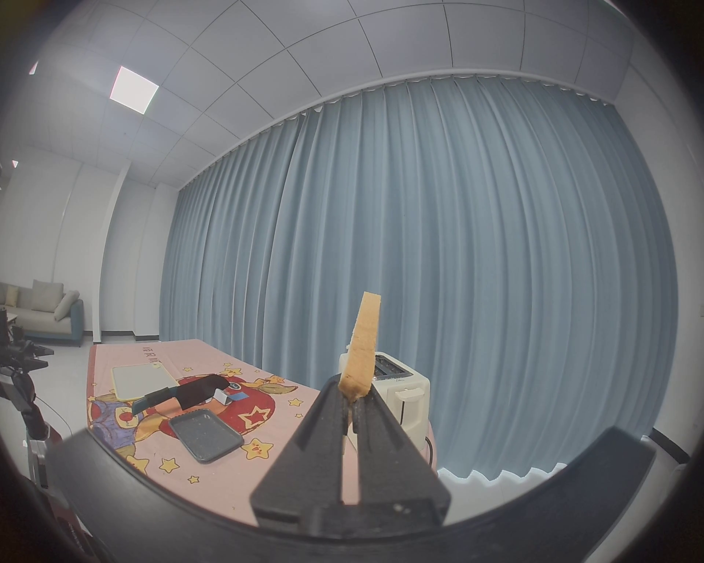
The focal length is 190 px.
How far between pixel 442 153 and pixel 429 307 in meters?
0.907

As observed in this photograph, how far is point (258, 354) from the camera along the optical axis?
1.275 m

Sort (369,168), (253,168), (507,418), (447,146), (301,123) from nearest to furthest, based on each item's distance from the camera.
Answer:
(507,418)
(447,146)
(369,168)
(301,123)
(253,168)

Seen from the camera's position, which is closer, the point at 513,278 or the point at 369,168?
the point at 513,278

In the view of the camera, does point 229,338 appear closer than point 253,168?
Yes

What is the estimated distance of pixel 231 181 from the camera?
1789 millimetres

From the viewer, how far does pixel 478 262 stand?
835mm

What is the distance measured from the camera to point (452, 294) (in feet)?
2.881

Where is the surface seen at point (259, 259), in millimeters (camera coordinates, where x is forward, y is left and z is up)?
(1382, 719, 173)

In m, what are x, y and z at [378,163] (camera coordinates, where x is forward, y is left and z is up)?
(1.106, -0.171, 0.766)

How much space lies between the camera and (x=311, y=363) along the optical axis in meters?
1.100

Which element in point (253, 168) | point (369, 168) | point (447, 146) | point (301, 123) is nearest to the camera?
point (447, 146)

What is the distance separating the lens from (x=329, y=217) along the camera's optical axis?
117.1 cm

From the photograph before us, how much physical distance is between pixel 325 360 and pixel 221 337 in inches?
45.35

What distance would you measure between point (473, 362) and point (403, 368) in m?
0.663

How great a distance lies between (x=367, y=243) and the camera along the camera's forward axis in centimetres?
107.1

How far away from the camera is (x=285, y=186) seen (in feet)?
4.429

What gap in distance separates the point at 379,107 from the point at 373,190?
802 millimetres

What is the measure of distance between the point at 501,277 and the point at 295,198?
4.620 feet

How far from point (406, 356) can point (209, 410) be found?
850 millimetres

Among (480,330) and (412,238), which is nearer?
(480,330)

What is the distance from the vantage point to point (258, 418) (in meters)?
0.360

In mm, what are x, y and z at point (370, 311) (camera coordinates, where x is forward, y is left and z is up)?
(111, -11, -18)
